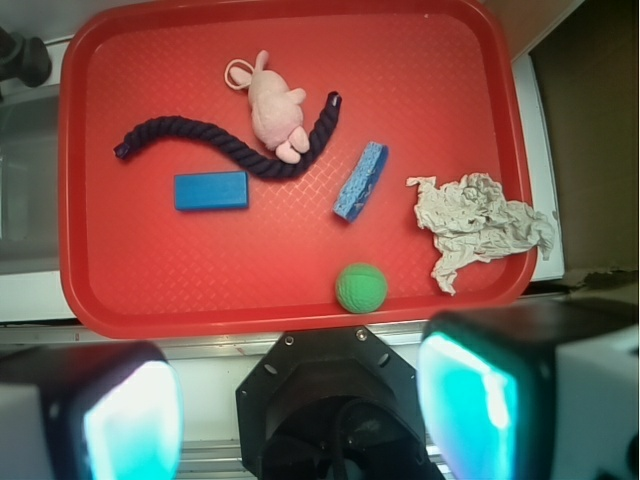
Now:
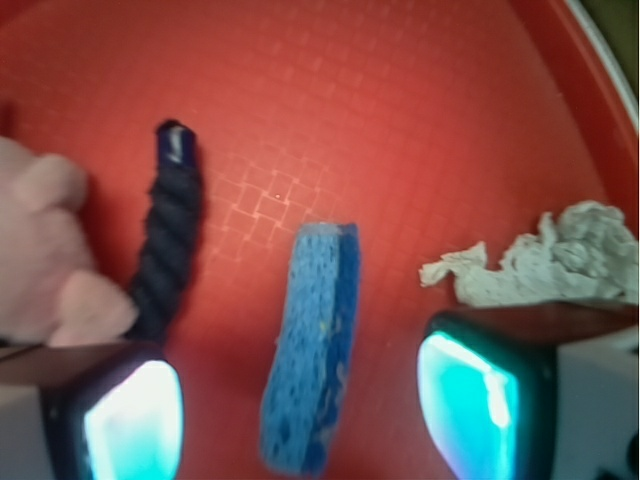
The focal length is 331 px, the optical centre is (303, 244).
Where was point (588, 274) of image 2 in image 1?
[474, 201]
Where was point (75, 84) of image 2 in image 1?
[299, 63]
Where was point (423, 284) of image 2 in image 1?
[406, 184]
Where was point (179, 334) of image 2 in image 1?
[310, 168]
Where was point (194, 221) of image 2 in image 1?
[333, 129]
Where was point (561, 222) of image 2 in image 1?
[469, 178]
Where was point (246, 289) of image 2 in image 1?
[340, 162]
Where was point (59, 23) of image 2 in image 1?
[297, 34]
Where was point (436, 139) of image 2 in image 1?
[431, 133]
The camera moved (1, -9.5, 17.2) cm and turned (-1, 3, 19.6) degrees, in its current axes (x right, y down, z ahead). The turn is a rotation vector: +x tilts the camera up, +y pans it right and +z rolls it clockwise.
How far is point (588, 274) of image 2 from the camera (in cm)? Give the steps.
Same point in image 1: (474, 201)
Lens distortion: too large to triangulate
Depth by eye ≈ 10.7 cm
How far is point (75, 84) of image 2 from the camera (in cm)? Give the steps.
Same point in image 1: (299, 63)
Lens distortion: too large to triangulate
Depth by eye ≈ 11.4 cm
